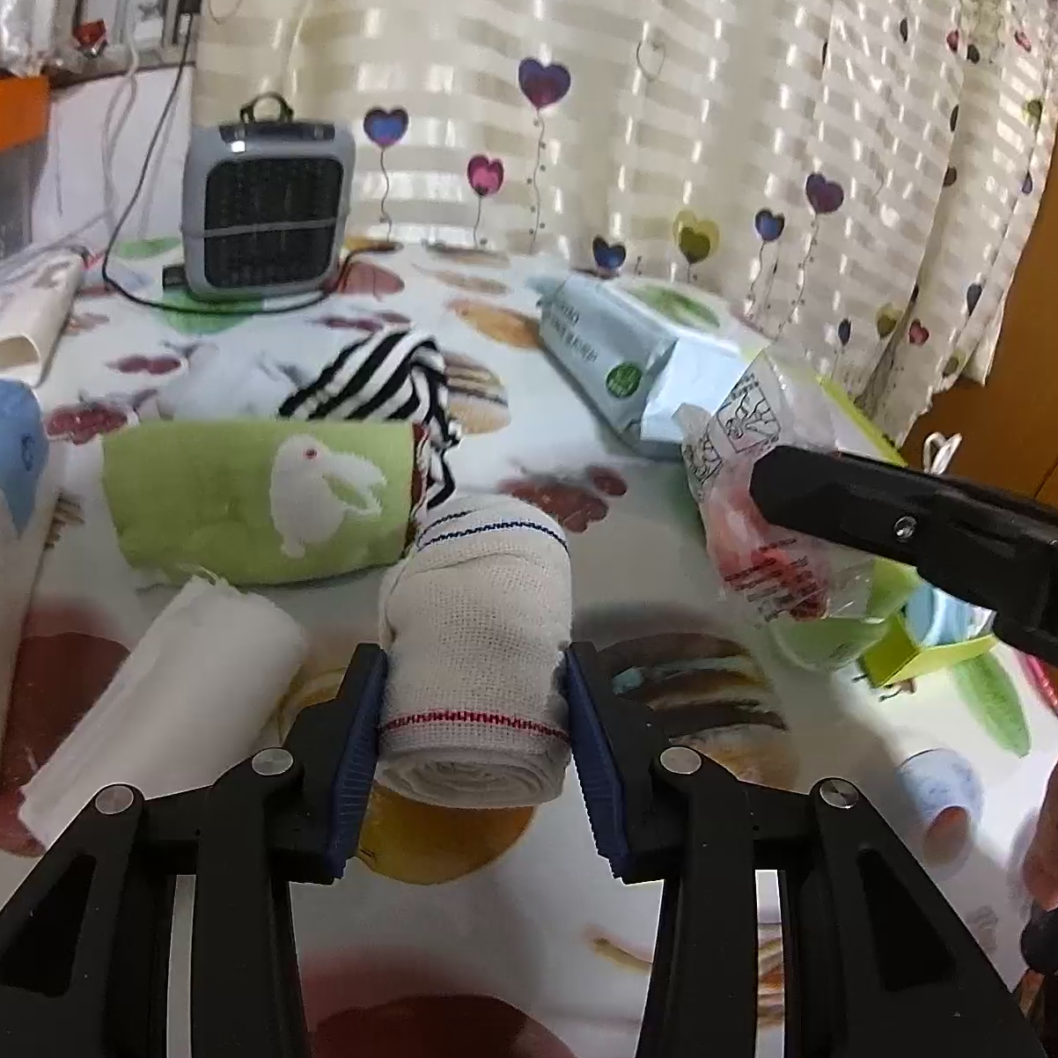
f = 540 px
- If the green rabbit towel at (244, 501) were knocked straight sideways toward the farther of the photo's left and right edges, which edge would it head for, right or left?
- Right.
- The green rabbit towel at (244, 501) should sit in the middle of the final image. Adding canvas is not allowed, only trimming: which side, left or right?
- Right.
